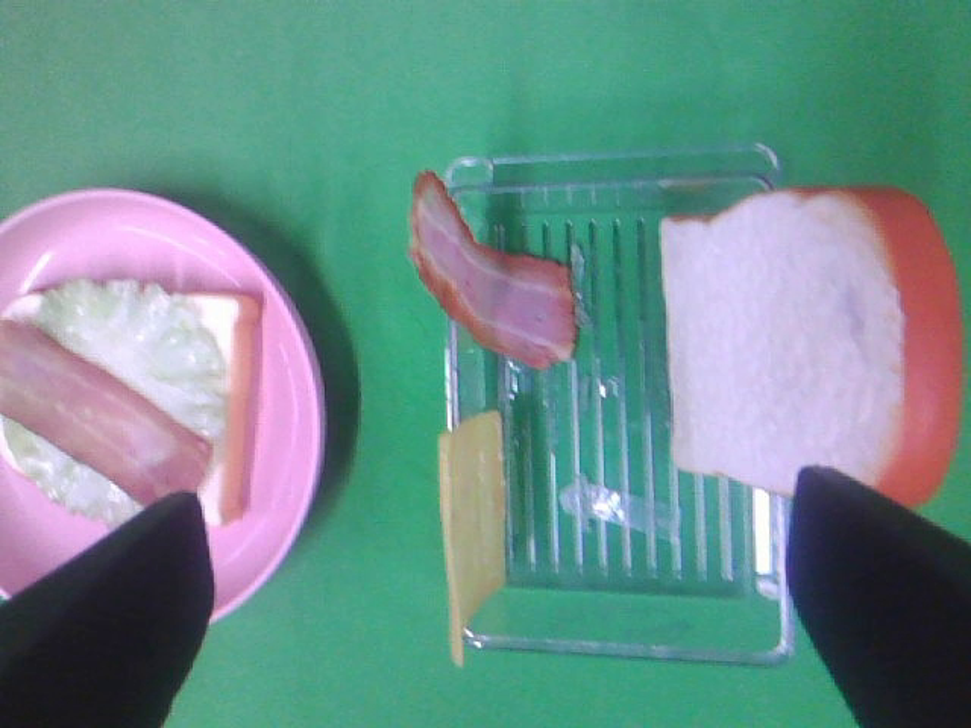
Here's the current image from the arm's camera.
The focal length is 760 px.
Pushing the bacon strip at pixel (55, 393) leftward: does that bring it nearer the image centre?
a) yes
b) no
b

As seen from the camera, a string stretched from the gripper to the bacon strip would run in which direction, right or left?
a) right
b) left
b

